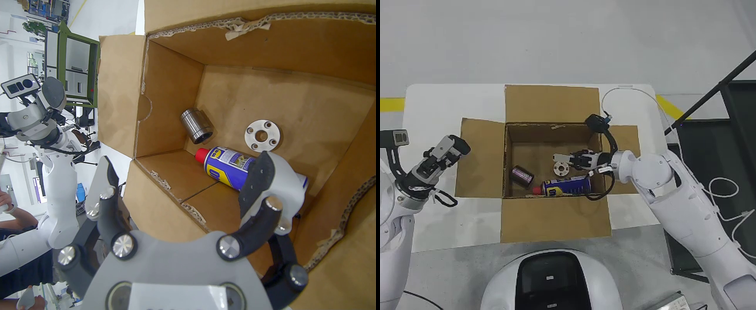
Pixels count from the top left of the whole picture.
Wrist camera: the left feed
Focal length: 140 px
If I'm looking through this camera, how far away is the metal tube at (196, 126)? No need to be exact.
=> 31 cm
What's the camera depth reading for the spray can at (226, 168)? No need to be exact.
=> 25 cm
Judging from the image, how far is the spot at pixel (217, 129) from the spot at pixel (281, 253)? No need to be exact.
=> 27 cm
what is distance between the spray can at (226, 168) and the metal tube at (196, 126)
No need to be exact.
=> 12 cm
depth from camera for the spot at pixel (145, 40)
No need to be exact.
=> 22 cm
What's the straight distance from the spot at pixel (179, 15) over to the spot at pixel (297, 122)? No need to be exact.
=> 23 cm
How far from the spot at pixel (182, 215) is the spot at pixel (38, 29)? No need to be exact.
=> 680 cm
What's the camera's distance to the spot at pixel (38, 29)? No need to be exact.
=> 374 cm
